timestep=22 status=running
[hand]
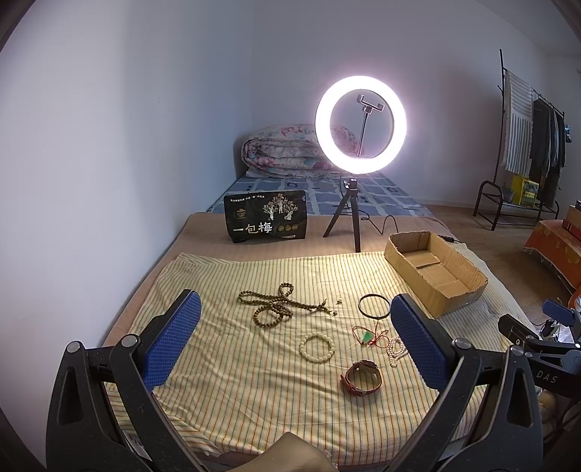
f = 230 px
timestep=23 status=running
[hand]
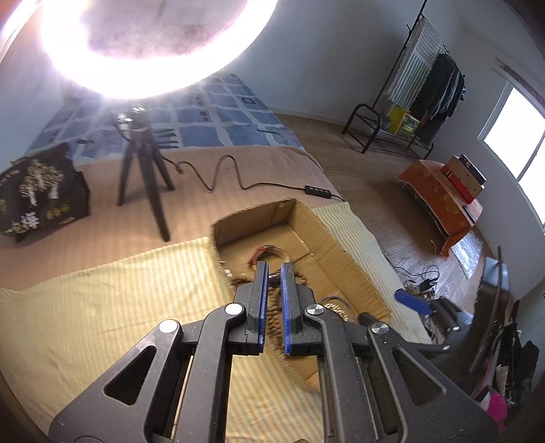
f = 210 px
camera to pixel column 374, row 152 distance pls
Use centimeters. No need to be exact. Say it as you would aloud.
one hundred seventy-seven centimetres

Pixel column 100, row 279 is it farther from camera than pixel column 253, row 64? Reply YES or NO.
NO

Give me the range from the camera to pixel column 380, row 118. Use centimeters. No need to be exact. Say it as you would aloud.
one hundred forty-four centimetres

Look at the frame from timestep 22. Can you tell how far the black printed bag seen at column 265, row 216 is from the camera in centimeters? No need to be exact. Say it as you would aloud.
sixty-three centimetres

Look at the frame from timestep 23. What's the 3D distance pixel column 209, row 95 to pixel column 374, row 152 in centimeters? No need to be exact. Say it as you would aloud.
one hundred fifty-nine centimetres

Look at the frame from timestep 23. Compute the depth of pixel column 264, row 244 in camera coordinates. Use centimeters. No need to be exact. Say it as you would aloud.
thirty-four centimetres

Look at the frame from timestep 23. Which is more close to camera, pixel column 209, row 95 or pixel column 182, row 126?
pixel column 182, row 126

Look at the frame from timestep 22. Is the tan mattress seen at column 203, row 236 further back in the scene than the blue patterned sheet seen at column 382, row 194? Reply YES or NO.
NO

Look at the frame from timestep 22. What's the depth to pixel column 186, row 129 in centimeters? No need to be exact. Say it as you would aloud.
sixty-seven centimetres

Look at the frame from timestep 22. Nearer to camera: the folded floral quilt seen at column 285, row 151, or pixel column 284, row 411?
pixel column 284, row 411

